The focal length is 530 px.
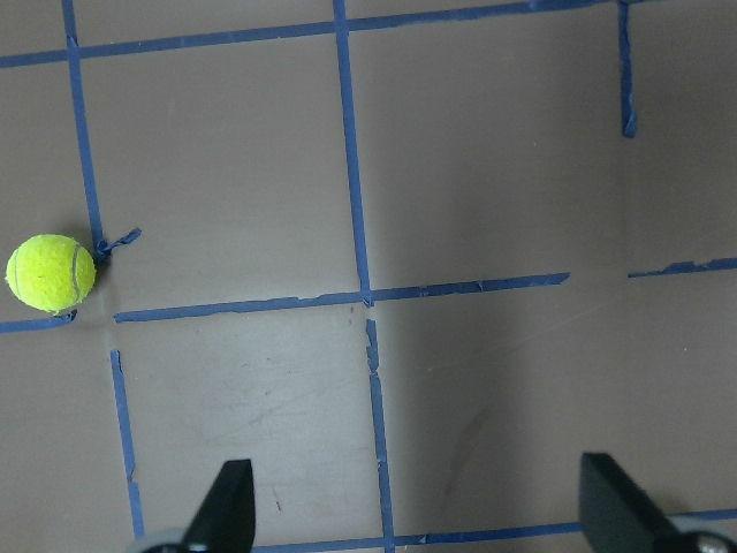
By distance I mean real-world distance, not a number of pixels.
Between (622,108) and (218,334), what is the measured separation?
16.42 inches

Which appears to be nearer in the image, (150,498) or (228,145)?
(228,145)

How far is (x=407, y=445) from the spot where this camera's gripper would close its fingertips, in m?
0.359

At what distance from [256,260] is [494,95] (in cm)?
26.0

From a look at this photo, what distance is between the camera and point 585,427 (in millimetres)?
499

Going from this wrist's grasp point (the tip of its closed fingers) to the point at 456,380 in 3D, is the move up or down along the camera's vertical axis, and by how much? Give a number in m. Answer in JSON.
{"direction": "down", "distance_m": 0.040}

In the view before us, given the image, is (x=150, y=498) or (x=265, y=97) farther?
(x=150, y=498)

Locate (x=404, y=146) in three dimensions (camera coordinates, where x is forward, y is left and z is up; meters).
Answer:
(0.475, -0.028, 0.115)

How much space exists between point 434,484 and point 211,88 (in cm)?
41.9

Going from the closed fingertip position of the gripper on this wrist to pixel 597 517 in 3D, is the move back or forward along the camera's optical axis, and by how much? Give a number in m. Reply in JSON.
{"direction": "back", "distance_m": 0.026}

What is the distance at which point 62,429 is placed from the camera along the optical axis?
20.00 inches

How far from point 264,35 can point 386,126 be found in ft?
0.436

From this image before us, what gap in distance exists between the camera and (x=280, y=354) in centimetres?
49.7

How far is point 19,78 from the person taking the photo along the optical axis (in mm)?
474

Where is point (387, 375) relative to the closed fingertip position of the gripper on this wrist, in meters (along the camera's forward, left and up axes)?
(0.337, -0.001, -0.034)

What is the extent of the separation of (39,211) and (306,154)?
0.251m

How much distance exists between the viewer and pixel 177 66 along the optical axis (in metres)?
0.471

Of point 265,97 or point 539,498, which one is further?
point 539,498

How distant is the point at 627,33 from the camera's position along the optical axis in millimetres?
461

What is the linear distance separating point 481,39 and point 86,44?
0.349m

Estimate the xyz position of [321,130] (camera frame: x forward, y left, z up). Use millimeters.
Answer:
(475, 46, 129)

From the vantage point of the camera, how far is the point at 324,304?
0.491 meters

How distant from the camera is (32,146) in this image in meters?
0.480

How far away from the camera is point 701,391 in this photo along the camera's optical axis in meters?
0.494

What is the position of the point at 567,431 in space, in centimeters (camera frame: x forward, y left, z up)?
(50.0, -18.2, -14.6)
